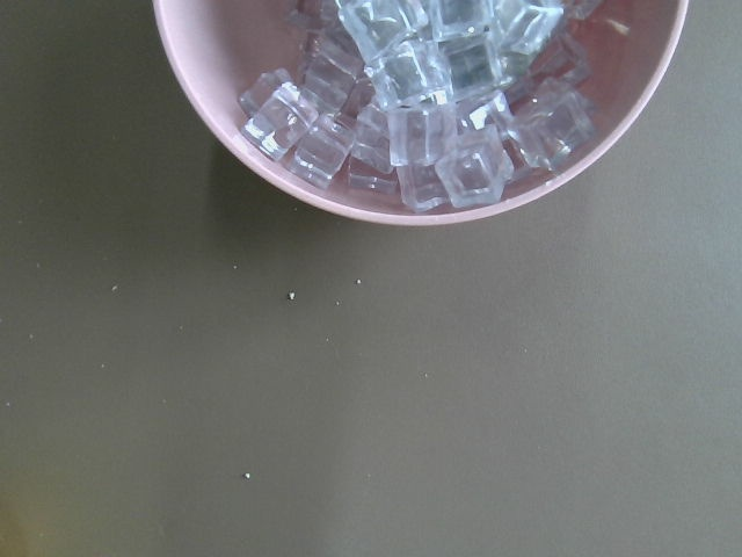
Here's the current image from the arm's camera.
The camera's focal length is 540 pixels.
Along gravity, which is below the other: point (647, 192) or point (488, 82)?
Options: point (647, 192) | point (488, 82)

point (647, 192)

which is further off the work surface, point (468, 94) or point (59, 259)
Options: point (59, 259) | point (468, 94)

point (468, 94)

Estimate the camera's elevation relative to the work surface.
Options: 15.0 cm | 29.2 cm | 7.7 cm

29.2 cm

